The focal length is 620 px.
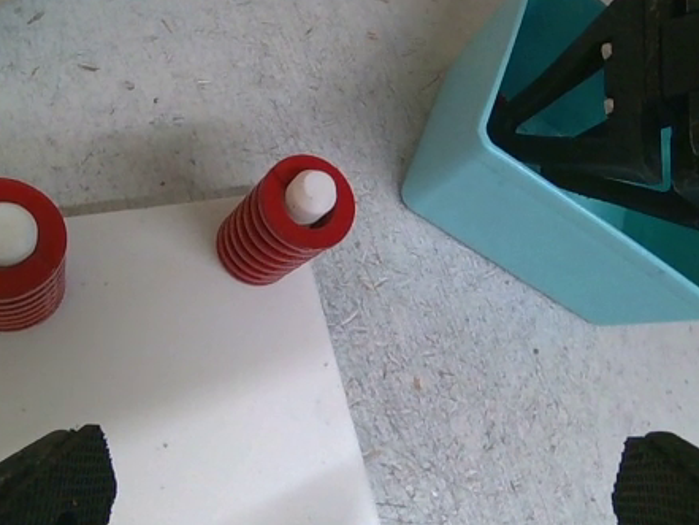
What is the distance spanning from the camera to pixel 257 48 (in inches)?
10.62

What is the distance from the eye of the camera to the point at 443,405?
26.3 cm

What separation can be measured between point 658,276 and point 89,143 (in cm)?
22.8

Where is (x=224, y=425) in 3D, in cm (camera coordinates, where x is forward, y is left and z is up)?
(20.9, 4.2, -5.5)

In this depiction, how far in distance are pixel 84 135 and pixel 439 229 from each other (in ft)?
0.507

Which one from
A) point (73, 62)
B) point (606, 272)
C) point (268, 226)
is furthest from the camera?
point (606, 272)

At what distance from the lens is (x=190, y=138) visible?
245 mm

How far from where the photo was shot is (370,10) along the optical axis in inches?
11.95

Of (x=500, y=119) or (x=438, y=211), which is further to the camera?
(x=438, y=211)

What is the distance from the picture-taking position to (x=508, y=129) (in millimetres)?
247

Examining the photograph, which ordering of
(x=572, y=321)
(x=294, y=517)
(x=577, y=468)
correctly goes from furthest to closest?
(x=572, y=321), (x=577, y=468), (x=294, y=517)

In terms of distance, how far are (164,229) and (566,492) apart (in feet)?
0.688

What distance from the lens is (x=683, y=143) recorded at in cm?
19.6

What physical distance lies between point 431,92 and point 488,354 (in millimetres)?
131

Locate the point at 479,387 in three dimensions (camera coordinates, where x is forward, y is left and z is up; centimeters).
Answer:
(27.4, -5.8, -5.5)

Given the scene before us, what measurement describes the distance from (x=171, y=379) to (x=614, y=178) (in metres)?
0.171

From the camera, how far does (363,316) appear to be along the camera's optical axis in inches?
10.16

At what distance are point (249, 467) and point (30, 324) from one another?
0.271 ft

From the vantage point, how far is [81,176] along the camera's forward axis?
223 millimetres

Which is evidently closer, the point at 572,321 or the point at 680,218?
the point at 680,218

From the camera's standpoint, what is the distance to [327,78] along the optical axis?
11.07 inches

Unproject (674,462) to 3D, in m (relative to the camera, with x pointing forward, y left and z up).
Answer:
(0.078, -0.042, -0.026)
